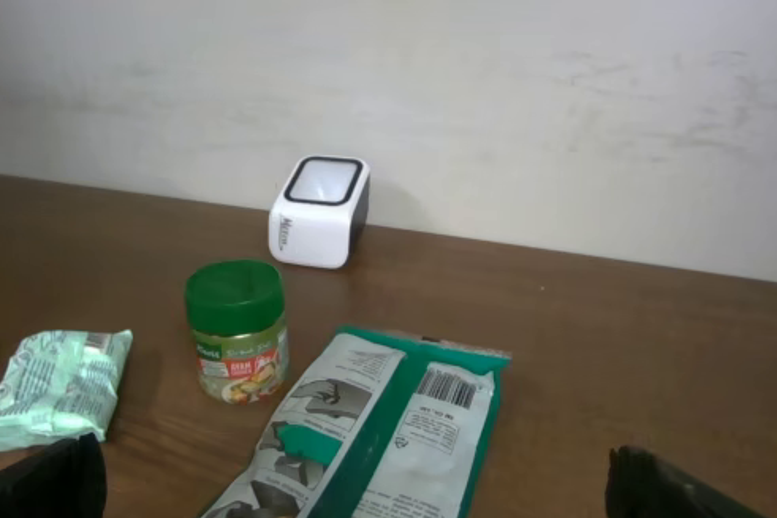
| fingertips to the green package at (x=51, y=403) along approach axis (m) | 0.184 |
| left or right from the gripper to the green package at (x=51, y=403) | left |
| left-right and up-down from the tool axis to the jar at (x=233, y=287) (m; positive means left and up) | (0.074, -0.073) |
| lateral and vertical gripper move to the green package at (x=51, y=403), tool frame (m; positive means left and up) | (0.182, -0.128) |
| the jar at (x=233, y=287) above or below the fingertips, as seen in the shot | above |
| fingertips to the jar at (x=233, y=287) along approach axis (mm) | 236 |
